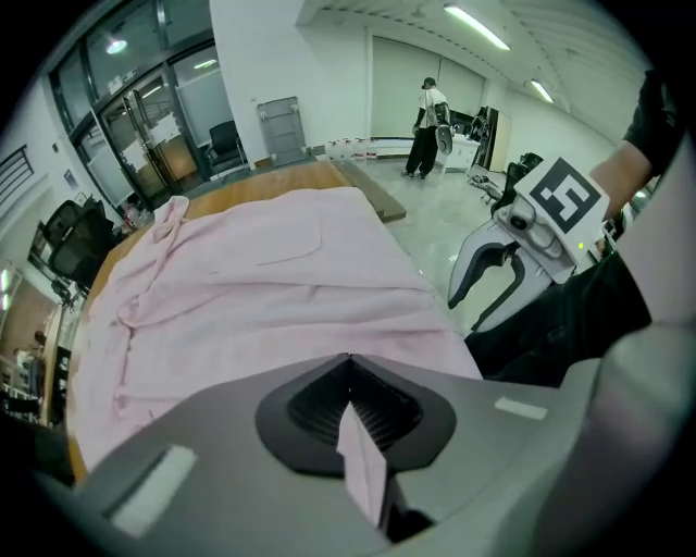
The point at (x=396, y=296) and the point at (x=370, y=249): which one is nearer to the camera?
the point at (x=396, y=296)
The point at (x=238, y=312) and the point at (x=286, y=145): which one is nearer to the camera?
the point at (x=238, y=312)
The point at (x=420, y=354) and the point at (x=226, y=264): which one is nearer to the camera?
the point at (x=420, y=354)
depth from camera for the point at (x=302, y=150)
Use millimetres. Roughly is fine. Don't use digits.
two thousand four hundred sixty-four millimetres
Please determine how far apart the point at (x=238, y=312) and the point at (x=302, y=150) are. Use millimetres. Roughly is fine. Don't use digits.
three thousand two hundred eighty-seven millimetres
